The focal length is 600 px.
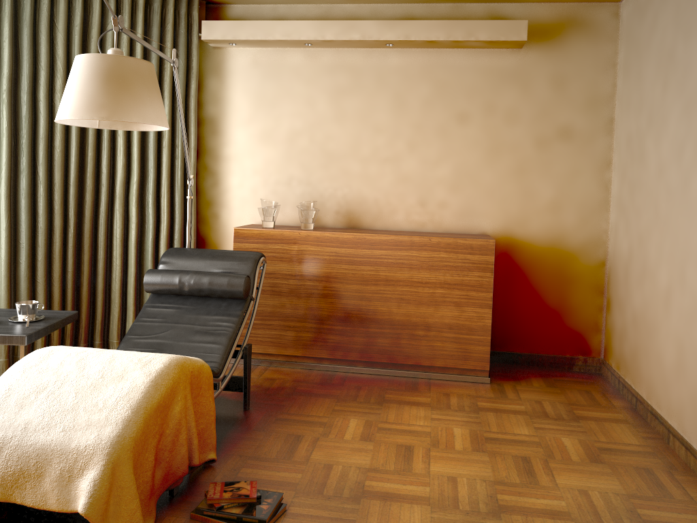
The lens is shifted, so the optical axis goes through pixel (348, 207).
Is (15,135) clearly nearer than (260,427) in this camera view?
No

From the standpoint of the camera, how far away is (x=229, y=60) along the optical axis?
14.3 feet

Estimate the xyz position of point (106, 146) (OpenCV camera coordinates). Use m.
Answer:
(-1.55, -0.39, 3.85)

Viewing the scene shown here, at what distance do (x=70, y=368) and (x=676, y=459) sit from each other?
2641 mm

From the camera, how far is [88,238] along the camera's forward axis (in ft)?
12.6

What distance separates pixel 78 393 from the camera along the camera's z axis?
2070mm

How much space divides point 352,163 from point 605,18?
194cm

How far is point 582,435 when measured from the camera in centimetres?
298

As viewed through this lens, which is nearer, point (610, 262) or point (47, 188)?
point (47, 188)

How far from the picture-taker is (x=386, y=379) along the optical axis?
3.74 metres

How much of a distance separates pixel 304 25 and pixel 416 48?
2.59 feet

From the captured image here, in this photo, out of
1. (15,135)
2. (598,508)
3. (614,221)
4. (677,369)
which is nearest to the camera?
(598,508)

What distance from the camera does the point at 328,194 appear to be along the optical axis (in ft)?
14.1

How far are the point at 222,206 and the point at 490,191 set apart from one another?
6.28 ft

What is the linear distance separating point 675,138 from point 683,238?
0.51 metres

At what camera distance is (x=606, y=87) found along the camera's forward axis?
13.1 ft

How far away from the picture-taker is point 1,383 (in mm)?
2129

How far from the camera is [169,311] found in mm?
3171

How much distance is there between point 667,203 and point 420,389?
5.60ft

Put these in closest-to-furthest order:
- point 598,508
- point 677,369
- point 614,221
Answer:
point 598,508 < point 677,369 < point 614,221

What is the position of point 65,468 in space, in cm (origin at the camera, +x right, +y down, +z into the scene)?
(-86, 80, 184)

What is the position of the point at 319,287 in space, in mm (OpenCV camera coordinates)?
(-186, 516, 3861)

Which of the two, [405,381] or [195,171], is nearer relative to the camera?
[405,381]
